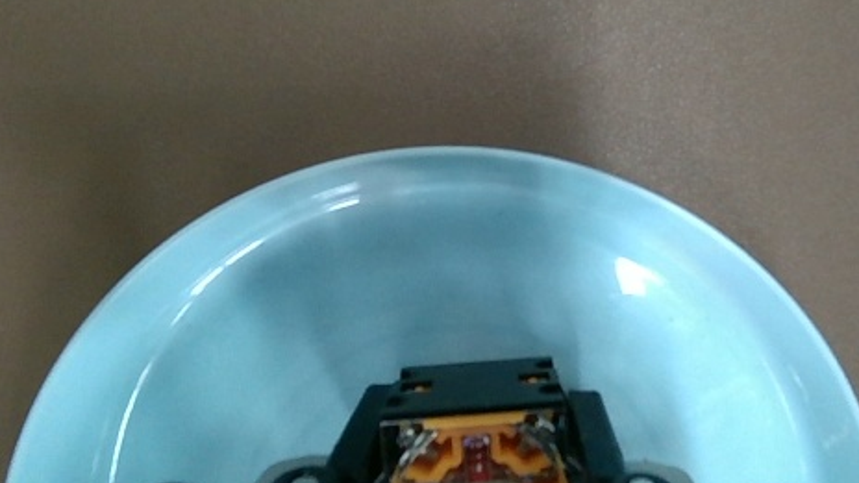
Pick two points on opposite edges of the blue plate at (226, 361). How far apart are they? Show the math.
True size: about 15.4 cm
Edge pixels: (58, 362), (828, 349)
Size in the image = sqrt((828 - 58)^2 + (362 - 349)^2) = 770 px
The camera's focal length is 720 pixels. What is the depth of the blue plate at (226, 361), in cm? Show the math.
Distance = focal length * true size / size in the image = 720 * 15.4 / 770 = 14.4 cm
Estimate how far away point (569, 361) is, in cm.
15.8
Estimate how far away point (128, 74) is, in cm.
15.1
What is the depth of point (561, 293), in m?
0.15
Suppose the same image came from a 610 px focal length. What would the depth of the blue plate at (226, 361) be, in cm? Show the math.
Distance = focal length * true size / size in the image = 610 * 15.4 / 770 = 12.2 cm
